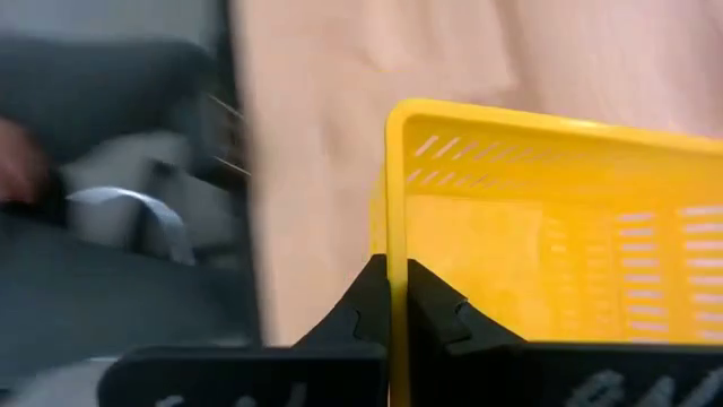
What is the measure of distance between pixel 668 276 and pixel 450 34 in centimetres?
19.5

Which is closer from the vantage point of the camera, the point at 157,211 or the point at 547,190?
the point at 547,190

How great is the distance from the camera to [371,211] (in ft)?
0.781

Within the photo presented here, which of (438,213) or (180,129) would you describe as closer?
(438,213)

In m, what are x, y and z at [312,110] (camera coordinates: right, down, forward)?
(-0.033, -0.068, 0.259)

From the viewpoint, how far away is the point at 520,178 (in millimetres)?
148

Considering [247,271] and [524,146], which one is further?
[247,271]

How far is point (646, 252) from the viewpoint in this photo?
0.173 metres

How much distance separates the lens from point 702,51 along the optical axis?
0.237 meters

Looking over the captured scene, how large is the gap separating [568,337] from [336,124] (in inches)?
7.29

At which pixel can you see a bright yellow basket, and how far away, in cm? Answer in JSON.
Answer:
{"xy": [543, 237], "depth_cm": 17.2}

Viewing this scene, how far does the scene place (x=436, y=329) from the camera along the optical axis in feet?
0.214

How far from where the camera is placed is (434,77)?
25.4 cm

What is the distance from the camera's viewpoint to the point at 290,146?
256 mm

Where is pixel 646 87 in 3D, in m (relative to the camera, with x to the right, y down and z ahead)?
(0.188, -0.078, 0.237)

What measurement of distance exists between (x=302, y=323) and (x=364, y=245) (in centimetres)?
6.4

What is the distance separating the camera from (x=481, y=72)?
0.250m

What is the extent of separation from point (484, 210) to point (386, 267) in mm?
92
